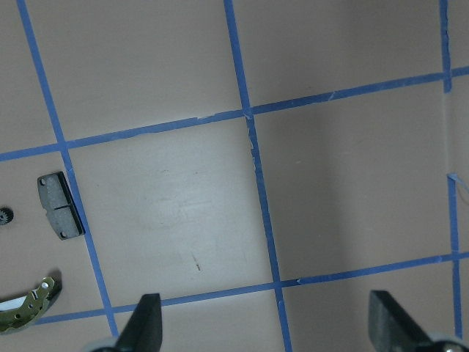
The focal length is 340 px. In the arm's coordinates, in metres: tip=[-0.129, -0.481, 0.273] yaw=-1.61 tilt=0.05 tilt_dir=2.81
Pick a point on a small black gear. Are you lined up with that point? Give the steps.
Small black gear: at (5, 212)
Going straight down, the gripper lands at: (250, 185)
Offset right in the image ≈ -0.326 m
Offset up in the image ≈ -0.030 m
Image right, in the arm's axes = (cos(yaw), sin(yaw)) = (cos(-1.61), sin(-1.61)) = (-0.039, -0.999)
Image up, in the arm's axes = (-sin(yaw), cos(yaw)) = (0.999, -0.039)
Move = offset right · image right + offset up · image up = -0.326 · (-0.039, -0.999) + (-0.030) · (0.999, -0.039) = (-0.017, 0.327) m
Goal = tip + move = (-0.129, -0.481) + (-0.017, 0.327) = (-0.146, -0.154) m
Length of the move = √((-0.017)² + 0.327²) = 0.327 m
Lined up (within 0.02 m)? 0.327 ≥ 0.02, so no
